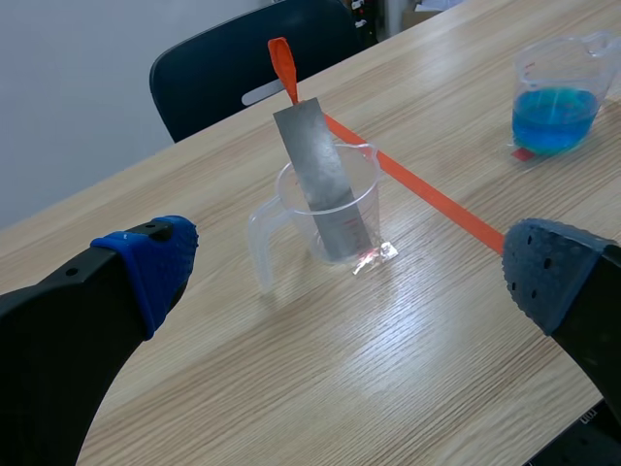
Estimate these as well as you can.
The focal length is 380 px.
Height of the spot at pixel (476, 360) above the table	0 inches
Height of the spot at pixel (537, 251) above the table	8 inches
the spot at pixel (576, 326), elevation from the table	8 inches
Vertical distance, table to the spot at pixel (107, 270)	9 inches
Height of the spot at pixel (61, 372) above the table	9 inches
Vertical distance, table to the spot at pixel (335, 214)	3 inches
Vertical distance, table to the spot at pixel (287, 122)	5 inches
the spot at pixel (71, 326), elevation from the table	9 inches
